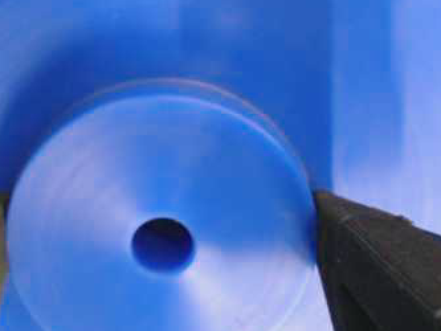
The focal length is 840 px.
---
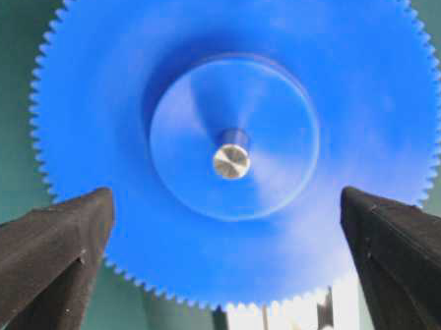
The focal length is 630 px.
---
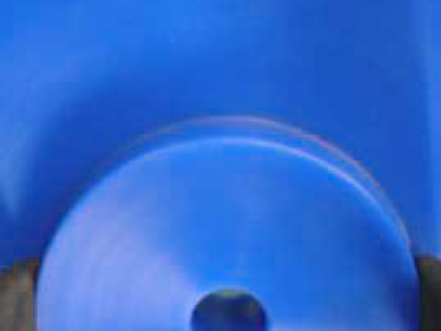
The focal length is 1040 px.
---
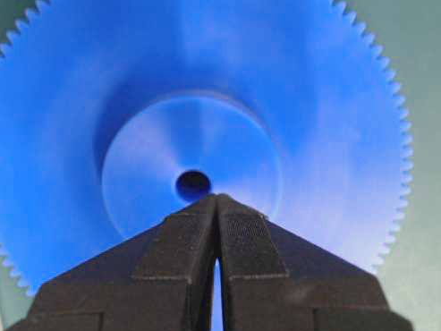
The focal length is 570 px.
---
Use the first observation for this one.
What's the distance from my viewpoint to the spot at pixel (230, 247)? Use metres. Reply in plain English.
From the lens, the spot at pixel (230, 247) is about 0.165 metres away.
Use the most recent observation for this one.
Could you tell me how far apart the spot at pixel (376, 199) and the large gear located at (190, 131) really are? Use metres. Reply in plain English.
From the spot at pixel (376, 199) to the large gear located at (190, 131) it is 0.074 metres.
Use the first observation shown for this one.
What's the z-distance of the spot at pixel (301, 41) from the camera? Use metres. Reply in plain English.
The range from the camera to the spot at pixel (301, 41) is 0.174 metres.
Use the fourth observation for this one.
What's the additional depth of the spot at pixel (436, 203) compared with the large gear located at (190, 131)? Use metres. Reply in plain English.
Behind the large gear located at (190, 131), at a greater camera distance, sits the spot at pixel (436, 203), by 0.030 metres.
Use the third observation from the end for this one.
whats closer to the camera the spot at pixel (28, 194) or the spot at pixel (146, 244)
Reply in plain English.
The spot at pixel (28, 194) and the spot at pixel (146, 244) differ in depth, and the closer of them is the spot at pixel (146, 244).
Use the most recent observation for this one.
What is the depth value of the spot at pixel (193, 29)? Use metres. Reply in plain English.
The z-distance from the camera to the spot at pixel (193, 29) is 0.192 metres.
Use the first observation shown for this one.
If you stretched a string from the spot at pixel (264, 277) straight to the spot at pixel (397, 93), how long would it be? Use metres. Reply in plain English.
The estimated distance from the spot at pixel (397, 93) to the spot at pixel (264, 277) is 0.048 metres.
